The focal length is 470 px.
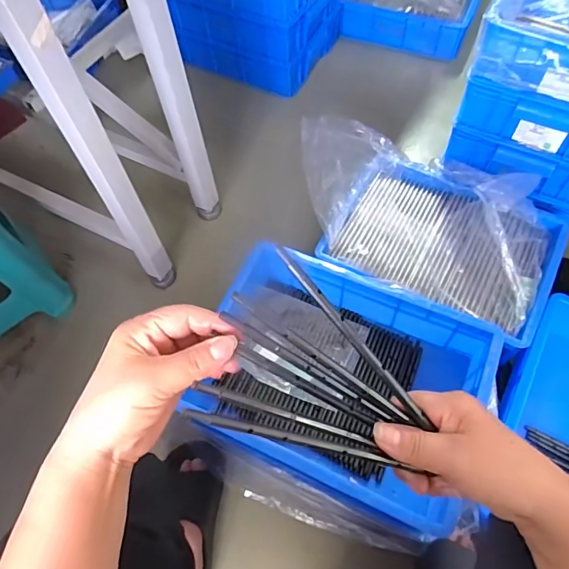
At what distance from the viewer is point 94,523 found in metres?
0.293

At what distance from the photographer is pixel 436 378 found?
803 mm

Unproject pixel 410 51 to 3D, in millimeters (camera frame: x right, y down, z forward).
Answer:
(376, -696, 1401)

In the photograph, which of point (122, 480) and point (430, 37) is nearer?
point (122, 480)

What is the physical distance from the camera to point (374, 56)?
1.428m

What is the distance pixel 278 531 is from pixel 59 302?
0.629 m

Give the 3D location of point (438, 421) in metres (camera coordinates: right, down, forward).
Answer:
(0.105, 0.094, 0.319)

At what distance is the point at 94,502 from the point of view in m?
0.294

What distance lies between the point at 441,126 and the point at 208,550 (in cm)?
111.0

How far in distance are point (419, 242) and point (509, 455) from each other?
2.261 feet

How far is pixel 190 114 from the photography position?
867mm

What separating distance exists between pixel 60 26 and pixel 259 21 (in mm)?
605

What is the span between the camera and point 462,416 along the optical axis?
31.5 centimetres

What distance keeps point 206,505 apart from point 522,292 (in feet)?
2.162

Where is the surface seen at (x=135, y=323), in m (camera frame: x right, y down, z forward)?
(-0.101, 0.027, 0.318)

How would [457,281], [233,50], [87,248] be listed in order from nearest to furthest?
[457,281] < [87,248] < [233,50]

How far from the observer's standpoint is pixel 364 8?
1341 mm

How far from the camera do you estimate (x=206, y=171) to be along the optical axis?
99.4cm

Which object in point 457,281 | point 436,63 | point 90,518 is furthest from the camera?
point 436,63

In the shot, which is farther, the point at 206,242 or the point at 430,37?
the point at 430,37

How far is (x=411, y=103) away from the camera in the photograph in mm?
1307

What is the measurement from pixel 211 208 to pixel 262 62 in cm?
44.7

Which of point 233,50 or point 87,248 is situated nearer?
point 87,248
